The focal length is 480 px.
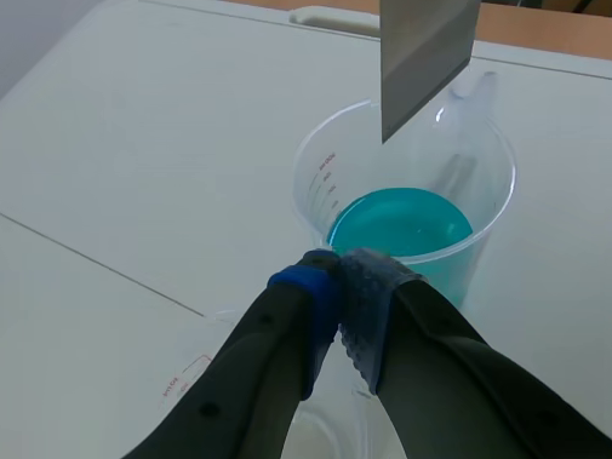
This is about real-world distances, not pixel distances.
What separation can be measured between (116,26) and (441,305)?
509 mm

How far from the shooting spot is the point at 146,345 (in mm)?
290

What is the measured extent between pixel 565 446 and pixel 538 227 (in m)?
0.24

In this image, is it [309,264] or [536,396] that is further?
[309,264]

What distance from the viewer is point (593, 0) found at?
0.84 meters

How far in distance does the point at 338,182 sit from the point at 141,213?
164 mm

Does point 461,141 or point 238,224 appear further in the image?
point 238,224

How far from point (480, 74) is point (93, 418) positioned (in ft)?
1.14

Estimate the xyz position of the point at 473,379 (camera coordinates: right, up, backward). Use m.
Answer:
(0.026, -0.024, -0.074)

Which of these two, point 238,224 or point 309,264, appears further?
point 238,224

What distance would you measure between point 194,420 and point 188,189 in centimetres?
30.2

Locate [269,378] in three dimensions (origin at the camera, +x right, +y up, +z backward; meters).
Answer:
(-0.006, -0.025, -0.079)

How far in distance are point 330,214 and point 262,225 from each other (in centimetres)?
7.4

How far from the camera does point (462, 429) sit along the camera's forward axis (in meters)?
0.08

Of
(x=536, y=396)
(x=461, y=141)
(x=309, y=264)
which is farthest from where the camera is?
(x=461, y=141)

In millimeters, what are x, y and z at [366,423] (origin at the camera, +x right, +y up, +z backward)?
(31, -99, -238)

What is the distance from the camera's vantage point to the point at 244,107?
15.36 inches

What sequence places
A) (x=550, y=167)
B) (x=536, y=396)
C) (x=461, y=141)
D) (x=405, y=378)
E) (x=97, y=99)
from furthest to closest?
(x=97, y=99)
(x=550, y=167)
(x=461, y=141)
(x=405, y=378)
(x=536, y=396)

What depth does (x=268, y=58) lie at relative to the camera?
1.369 ft

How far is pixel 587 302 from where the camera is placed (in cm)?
25.0

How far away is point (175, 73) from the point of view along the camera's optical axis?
433 mm

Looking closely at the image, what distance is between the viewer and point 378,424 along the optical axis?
0.777 ft

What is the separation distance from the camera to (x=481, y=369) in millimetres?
75
